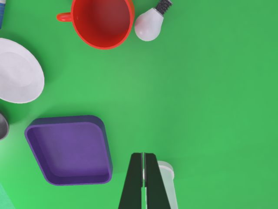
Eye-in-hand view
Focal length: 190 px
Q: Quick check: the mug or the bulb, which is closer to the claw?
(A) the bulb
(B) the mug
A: A
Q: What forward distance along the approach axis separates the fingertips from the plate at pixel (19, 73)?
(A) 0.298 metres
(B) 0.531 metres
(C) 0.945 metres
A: A
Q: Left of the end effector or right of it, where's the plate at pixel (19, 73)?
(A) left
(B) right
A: A
